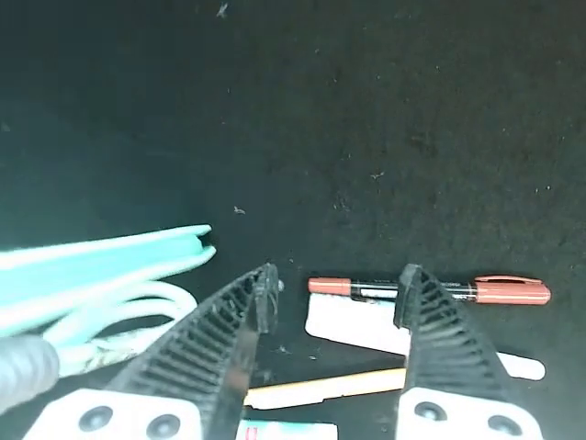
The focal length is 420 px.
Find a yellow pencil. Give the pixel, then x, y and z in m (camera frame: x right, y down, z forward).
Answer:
(321, 388), at (0.019, 0.111, 0.279)

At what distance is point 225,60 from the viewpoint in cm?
28.4

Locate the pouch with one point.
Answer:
(101,257)

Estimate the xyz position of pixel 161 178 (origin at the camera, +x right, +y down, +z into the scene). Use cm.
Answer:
(-9.3, -2.9, 29.5)

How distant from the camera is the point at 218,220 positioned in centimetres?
29.0

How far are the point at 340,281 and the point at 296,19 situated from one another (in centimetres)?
17.4

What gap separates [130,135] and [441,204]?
0.713 ft

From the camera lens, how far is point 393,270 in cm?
27.2

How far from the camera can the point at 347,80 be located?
0.890ft

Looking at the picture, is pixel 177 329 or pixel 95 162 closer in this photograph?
pixel 177 329

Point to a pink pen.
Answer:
(510, 293)

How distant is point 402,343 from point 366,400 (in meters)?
0.046

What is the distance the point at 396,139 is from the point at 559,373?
0.177m

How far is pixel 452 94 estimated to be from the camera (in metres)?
0.261

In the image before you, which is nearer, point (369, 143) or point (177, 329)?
point (177, 329)

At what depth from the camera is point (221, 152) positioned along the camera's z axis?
0.944 ft

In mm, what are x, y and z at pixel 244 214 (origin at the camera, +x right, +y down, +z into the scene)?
(-33, -4, 287)

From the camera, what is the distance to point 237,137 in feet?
0.936

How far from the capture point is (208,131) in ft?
0.946
